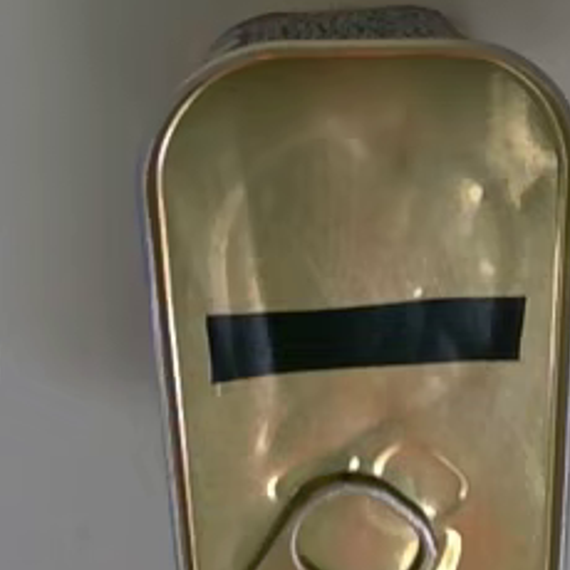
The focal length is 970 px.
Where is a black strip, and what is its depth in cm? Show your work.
Location: (425, 328)
Opposite edges: (210, 349), (522, 326)
Apparent size = √((522 - 210)² + (349 - 326)²) = 313 px
Actual size ≈ 3.9 cm
Depth = focal length · actual size / apparent size = 970 · 3.9 / 313 = 12.1 cm
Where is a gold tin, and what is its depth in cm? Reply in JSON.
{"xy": [365, 201], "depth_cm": 11.7}
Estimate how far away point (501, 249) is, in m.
0.121
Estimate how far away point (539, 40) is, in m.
0.168
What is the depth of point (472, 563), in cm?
13.3
